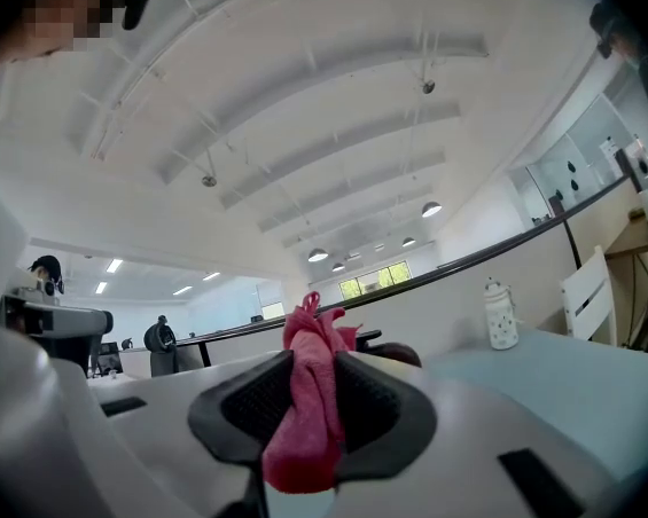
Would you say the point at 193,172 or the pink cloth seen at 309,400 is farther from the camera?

the point at 193,172

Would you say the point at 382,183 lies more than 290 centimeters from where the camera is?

yes

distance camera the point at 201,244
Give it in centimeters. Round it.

292 centimeters

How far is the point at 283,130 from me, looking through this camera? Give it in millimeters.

2352 millimeters

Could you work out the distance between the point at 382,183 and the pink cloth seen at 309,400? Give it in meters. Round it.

4.75 meters

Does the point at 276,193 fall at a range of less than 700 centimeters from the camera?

yes

